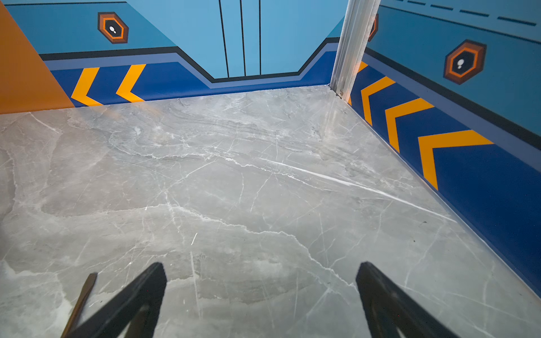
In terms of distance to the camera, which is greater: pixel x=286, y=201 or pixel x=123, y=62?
pixel x=123, y=62
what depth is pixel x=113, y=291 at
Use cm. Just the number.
15.9
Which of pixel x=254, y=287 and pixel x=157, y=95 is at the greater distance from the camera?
pixel x=157, y=95
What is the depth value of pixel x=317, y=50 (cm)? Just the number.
42.4
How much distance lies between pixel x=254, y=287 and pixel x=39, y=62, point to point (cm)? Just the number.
50.6
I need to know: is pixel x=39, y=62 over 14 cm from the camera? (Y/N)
Y
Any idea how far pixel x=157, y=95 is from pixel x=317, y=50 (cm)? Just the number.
36.3
